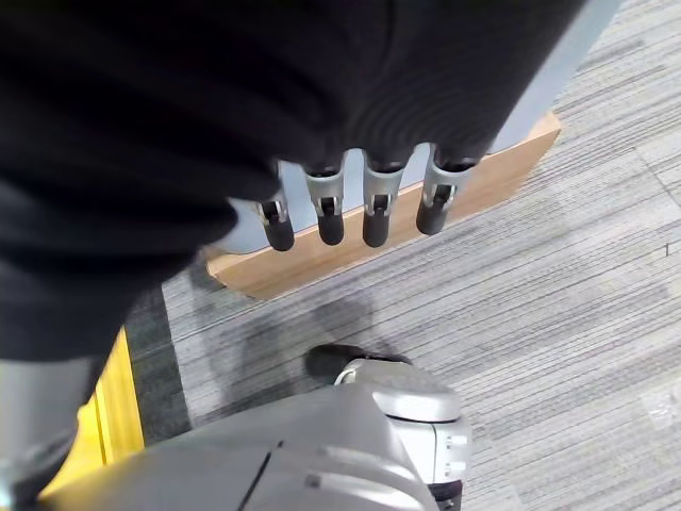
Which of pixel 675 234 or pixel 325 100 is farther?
pixel 675 234

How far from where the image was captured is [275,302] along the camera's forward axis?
24.14 inches

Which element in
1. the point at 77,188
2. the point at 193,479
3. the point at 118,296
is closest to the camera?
the point at 77,188

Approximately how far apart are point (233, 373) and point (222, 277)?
206 mm

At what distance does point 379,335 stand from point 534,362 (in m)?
0.248

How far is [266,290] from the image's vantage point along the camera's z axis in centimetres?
58.7

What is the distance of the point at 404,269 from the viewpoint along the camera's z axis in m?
0.593

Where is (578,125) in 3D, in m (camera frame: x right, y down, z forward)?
(0.454, -0.264, 0.597)

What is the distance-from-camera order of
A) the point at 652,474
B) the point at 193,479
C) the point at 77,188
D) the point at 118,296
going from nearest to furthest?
the point at 77,188 → the point at 118,296 → the point at 193,479 → the point at 652,474

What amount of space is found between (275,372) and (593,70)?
31.34 inches

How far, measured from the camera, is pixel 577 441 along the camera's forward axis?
51.2 cm

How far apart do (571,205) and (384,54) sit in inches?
26.15

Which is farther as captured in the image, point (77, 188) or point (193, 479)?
point (193, 479)

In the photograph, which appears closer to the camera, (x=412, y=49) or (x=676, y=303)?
(x=412, y=49)

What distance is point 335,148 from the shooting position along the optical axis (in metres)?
0.084

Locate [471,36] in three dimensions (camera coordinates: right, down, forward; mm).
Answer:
(27, -43, 61)

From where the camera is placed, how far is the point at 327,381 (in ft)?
1.880

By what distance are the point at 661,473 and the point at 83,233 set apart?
75.5cm

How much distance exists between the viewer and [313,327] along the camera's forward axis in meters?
0.596

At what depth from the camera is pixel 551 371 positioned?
0.534m

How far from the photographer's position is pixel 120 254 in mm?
65

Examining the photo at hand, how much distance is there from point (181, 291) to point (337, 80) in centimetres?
64.3

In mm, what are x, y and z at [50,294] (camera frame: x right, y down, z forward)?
(-52, 4, 65)
